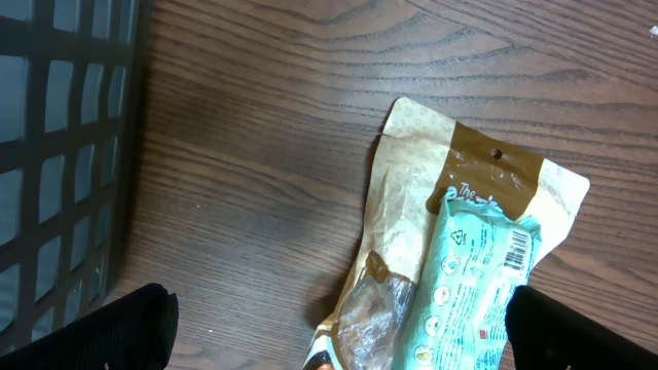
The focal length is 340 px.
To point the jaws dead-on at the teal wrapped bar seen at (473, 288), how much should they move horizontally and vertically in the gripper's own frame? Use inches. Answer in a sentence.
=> The in-plane displacement from the gripper axis to the teal wrapped bar seen at (473, 288) amounts to 3.5 inches right and 2.9 inches down.
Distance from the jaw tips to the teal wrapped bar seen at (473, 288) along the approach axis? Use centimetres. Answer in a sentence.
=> Along the tool axis, the teal wrapped bar seen at (473, 288) sits beyond the tool tip by 8.6 centimetres.
